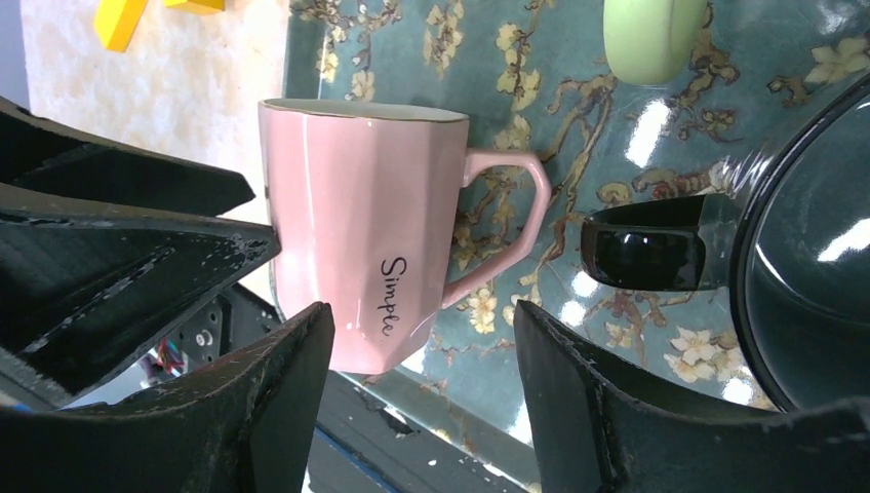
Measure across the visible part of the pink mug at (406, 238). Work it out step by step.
True size: about 10.6 cm
Endpoints: (278, 234), (533, 242)
Size in pixels = sqrt((533 - 278)^2 + (242 - 234)^2) = 255 px
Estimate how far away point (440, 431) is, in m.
0.236
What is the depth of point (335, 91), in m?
0.243
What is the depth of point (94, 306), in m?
0.140
